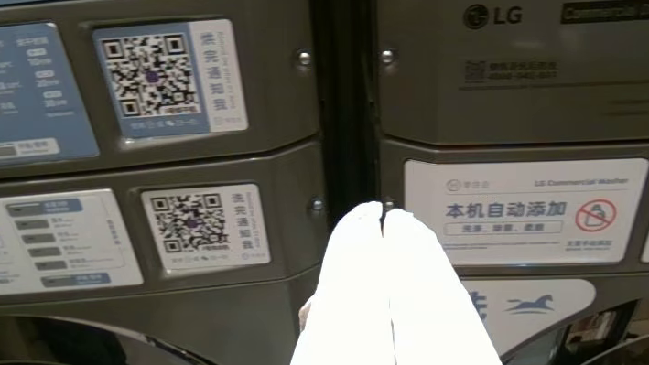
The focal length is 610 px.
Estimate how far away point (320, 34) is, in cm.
47.8
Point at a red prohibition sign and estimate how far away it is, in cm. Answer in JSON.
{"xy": [596, 215], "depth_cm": 52.1}
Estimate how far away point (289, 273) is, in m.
0.59
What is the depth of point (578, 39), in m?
0.42
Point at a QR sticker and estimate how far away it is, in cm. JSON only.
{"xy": [195, 223], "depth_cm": 54.5}
